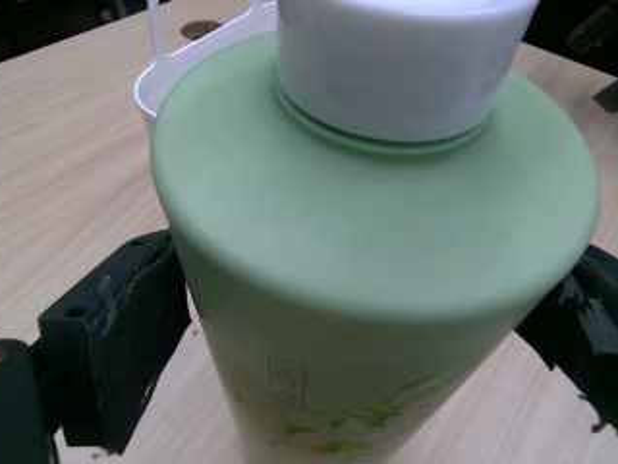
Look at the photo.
> Determine the distance from the spot at (x=33, y=68) to the spot at (x=261, y=260). I need it in mm.
468 mm.
> Determine the distance from the spot at (x=35, y=161) to the spot at (x=8, y=186). I need it in mm.
29 mm.
> Determine the distance from the spot at (x=26, y=57) to the spot at (x=10, y=188). I need it in mm.
192 mm.
> Need depth of the spot at (x=33, y=68) from the camera. I need it in mm.
408 mm.
